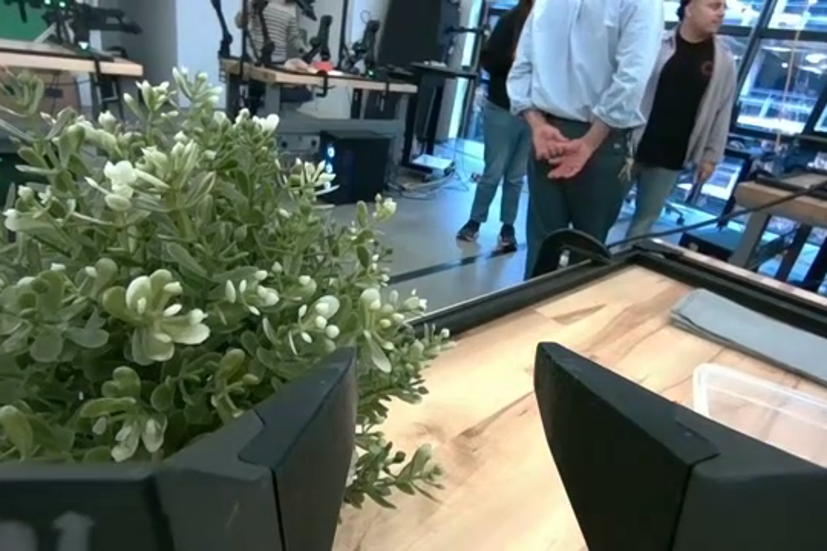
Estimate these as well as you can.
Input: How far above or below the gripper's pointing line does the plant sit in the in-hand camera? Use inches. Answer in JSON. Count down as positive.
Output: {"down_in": -0.8}
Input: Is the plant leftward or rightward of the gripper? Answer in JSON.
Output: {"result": "left"}
